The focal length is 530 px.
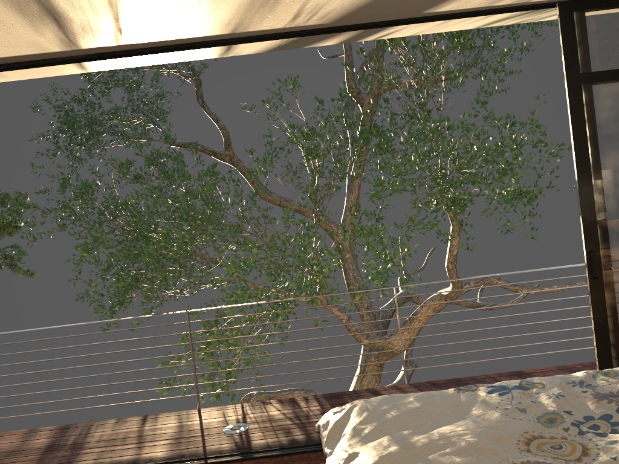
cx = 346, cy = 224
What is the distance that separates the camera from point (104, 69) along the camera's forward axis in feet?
12.7

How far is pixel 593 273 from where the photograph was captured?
3171mm

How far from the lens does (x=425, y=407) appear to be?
2.09 m

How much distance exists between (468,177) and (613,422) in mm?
5974

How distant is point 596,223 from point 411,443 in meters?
2.03

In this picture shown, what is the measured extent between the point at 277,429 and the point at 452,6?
2845 mm

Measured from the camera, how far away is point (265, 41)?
134 inches

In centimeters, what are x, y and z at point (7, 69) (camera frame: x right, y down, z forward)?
(-203, -93, 320)

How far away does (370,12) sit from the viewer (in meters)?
2.86

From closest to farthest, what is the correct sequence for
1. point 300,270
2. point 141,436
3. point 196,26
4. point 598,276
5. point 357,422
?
point 357,422, point 196,26, point 598,276, point 141,436, point 300,270

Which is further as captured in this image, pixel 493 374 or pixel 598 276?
pixel 493 374

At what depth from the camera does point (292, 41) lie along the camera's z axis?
3542mm

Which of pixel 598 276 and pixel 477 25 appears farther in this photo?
pixel 477 25

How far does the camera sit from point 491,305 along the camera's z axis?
13.7 metres

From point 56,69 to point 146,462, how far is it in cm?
262

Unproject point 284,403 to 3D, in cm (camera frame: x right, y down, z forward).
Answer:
(-48, 137, 407)

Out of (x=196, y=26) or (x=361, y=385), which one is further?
(x=361, y=385)

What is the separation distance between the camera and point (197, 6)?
2.34m

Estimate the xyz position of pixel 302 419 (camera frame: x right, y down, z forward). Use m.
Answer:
(-0.31, 1.35, 3.69)

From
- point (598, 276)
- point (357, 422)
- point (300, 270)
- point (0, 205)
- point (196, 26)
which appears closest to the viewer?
point (357, 422)

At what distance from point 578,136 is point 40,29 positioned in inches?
113

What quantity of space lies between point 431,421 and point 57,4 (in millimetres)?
2147

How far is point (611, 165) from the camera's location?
317cm
